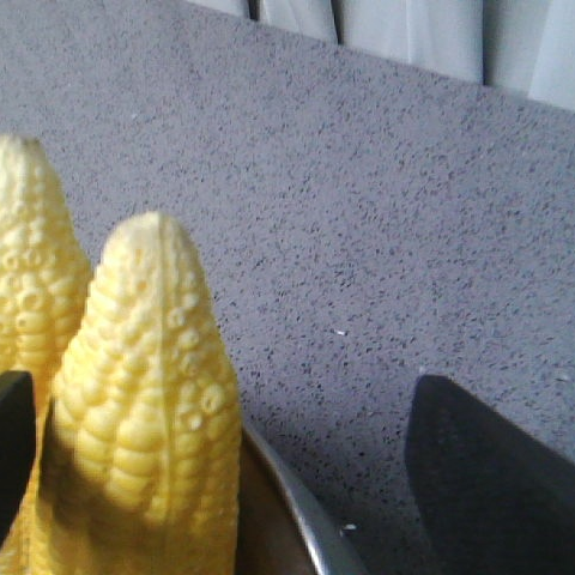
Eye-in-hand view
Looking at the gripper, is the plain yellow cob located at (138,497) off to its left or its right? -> For the plain yellow cob located at (138,497), it's left.
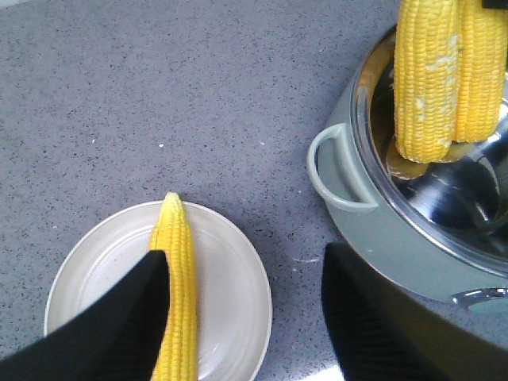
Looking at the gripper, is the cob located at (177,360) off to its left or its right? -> For the cob located at (177,360), it's left.
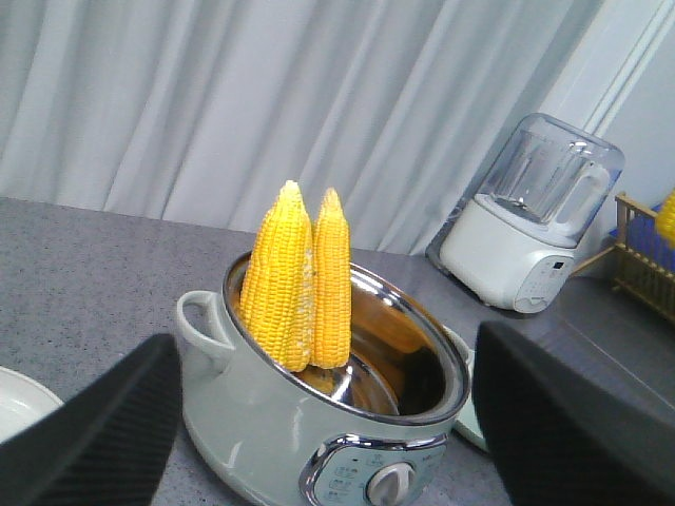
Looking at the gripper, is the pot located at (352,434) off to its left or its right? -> For the pot located at (352,434), it's right.
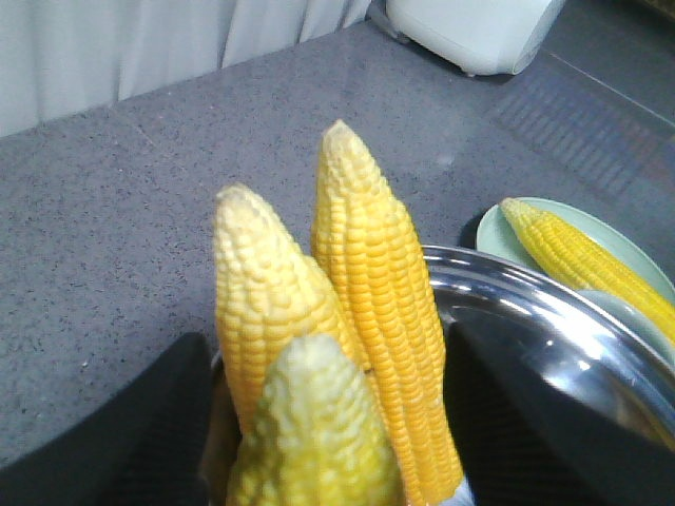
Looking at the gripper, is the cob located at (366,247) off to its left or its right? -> For the cob located at (366,247), it's right.
